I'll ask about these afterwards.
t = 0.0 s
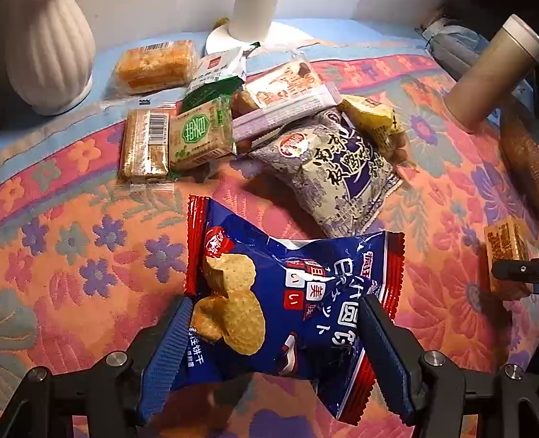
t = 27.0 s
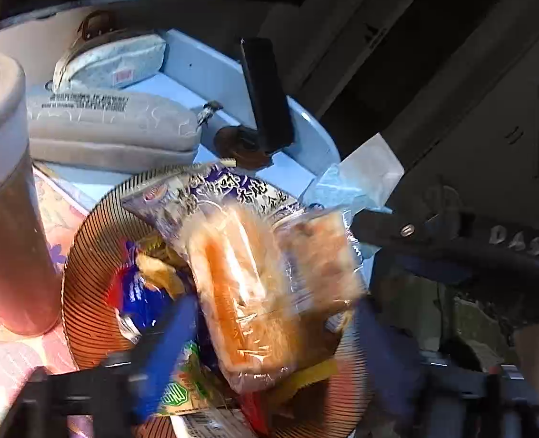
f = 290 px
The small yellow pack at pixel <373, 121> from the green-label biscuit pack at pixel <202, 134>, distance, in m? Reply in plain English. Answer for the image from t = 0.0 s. The segment joining the small yellow pack at pixel <373, 121> and the green-label biscuit pack at pixel <202, 134> has a length of 0.134 metres.
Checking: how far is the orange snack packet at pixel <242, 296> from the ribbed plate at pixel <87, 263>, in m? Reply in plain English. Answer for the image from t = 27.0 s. From the orange snack packet at pixel <242, 296> to the ribbed plate at pixel <87, 263> it is 0.113 metres.
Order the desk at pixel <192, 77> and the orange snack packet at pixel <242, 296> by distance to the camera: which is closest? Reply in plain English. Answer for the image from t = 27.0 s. Between the desk at pixel <192, 77> and the orange snack packet at pixel <242, 296>, the one that comes first in depth is the orange snack packet.
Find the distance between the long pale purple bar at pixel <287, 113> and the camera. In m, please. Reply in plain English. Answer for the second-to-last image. Seen from the camera, the long pale purple bar at pixel <287, 113> lies at a depth of 0.212 metres.
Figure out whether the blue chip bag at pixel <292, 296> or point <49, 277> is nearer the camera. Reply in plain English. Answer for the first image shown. In the comparison between point <49, 277> and the blue chip bag at pixel <292, 296>, the closer to the camera is the blue chip bag at pixel <292, 296>.
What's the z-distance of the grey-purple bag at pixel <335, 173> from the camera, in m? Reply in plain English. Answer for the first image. The camera is separated from the grey-purple bag at pixel <335, 173> by 0.208 metres.
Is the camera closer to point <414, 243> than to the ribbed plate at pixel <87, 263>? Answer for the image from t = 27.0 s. yes
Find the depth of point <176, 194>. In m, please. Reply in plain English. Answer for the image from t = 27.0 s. Measured from the camera, point <176, 194> is 0.218 metres away.
